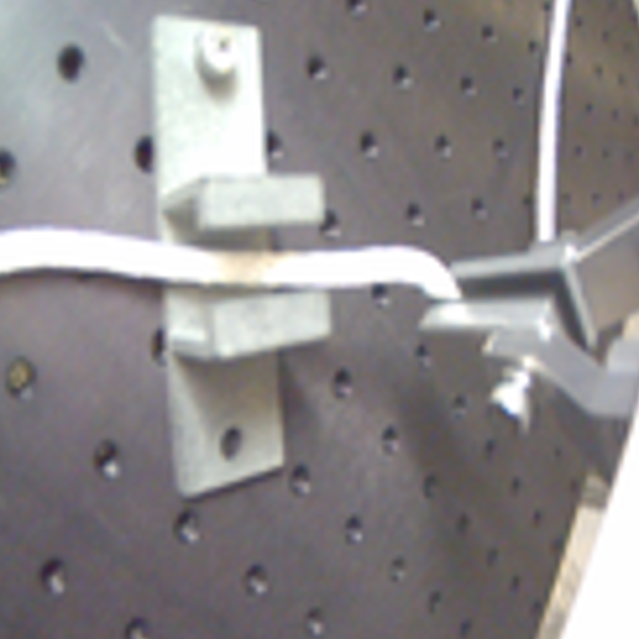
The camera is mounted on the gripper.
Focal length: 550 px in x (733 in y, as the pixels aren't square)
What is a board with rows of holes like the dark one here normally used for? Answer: It is used for mounting brackets, fixtures or other parts in chosen positions.
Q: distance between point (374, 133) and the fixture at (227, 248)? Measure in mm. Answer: Approximately 61 mm.
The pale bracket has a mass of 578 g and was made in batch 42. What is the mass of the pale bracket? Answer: The pale bracket has a mass of 578 g.
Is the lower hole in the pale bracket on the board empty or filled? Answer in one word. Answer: Empty
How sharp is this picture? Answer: Blurry and low resolution
